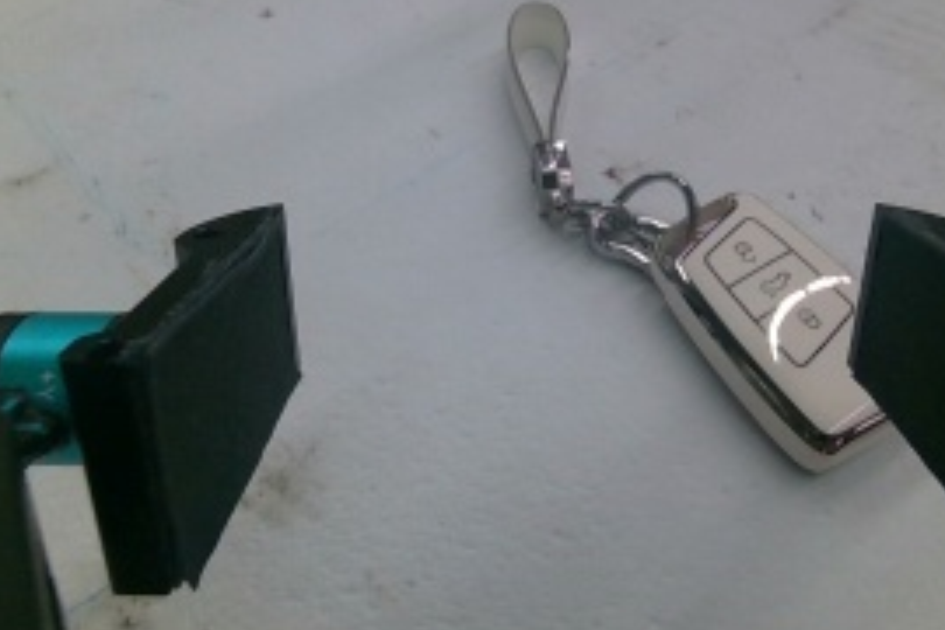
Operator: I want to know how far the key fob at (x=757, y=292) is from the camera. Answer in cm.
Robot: 17.0 cm
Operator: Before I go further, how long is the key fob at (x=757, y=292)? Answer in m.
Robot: 0.064 m
